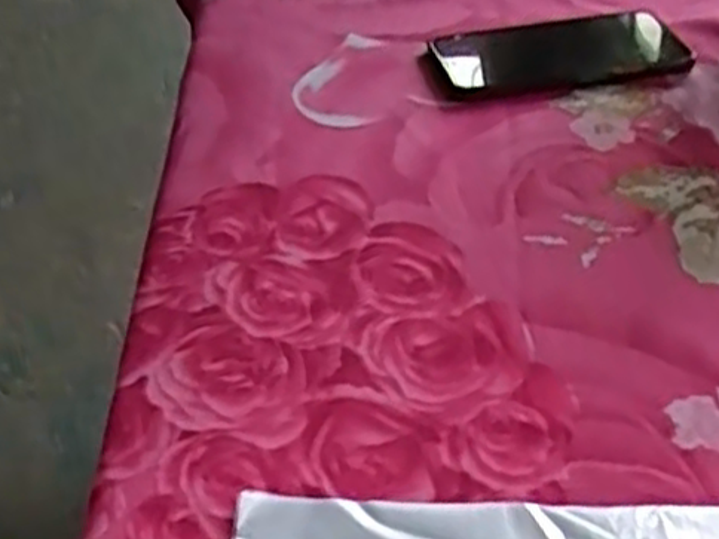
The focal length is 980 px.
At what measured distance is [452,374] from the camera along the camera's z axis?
0.456m

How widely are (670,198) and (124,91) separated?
37.65 inches

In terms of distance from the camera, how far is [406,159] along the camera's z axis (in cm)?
58.3

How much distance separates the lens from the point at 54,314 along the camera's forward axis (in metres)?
1.271

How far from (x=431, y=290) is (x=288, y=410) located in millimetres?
102

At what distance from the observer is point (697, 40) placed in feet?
2.157

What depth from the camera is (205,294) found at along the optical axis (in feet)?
1.651

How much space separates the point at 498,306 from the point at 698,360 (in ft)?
0.308

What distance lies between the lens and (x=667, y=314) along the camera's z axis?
18.95 inches

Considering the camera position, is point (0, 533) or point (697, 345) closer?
point (697, 345)

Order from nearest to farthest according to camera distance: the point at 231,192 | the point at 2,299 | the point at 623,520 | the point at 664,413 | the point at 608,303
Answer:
the point at 623,520 < the point at 664,413 < the point at 608,303 < the point at 231,192 < the point at 2,299

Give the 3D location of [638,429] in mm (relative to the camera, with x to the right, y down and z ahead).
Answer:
(120, 69, 434)

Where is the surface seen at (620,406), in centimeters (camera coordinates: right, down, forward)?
(11.5, 6.0, 44.3)

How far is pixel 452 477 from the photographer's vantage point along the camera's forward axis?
1.363ft

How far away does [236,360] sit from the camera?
0.466m

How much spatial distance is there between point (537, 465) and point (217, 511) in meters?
0.135

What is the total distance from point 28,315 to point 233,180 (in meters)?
0.818

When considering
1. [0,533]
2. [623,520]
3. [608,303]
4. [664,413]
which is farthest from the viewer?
[0,533]

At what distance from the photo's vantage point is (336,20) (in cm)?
69.3

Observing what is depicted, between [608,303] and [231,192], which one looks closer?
[608,303]

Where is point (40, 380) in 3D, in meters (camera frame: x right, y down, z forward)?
(-0.384, 0.135, 1.160)

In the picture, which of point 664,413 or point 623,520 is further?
point 664,413

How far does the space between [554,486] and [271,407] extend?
0.127 m
